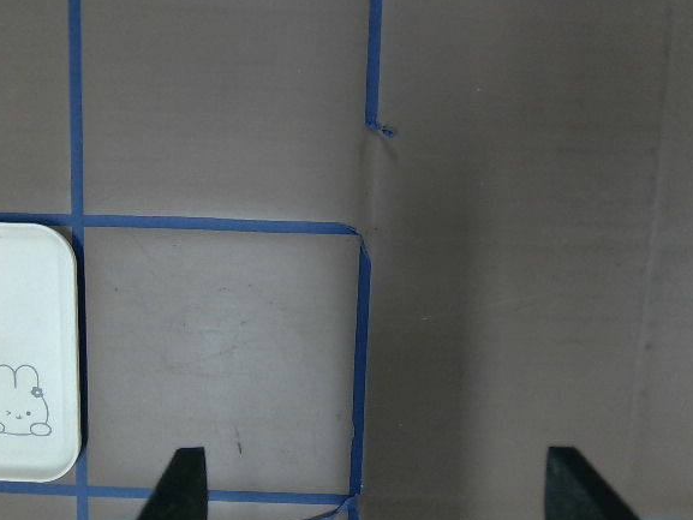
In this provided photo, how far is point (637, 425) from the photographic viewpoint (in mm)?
488

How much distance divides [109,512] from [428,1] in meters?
0.511

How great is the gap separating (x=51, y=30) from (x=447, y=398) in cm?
44.5

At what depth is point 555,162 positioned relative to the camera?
0.460 m

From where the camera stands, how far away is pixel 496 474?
1.611ft

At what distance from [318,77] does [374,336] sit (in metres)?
0.219

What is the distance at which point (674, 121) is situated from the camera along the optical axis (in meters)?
0.458

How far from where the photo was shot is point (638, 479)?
49.4cm

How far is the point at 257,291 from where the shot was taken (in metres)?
0.469

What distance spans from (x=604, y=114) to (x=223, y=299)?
1.144ft

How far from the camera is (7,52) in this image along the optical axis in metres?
0.442

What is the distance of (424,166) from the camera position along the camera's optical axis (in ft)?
1.504

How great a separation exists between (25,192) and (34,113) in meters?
0.065

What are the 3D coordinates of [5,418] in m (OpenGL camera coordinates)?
(-0.295, -0.137, -0.477)

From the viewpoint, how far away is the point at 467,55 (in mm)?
449

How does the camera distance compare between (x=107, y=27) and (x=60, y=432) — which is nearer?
(x=107, y=27)

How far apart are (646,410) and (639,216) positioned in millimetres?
168

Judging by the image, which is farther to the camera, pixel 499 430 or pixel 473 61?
pixel 499 430

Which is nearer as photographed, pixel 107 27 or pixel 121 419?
pixel 107 27

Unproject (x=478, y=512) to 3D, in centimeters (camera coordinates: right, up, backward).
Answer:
(11.7, -22.3, -49.5)

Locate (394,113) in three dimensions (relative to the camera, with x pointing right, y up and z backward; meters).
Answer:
(0.039, 0.119, -0.453)
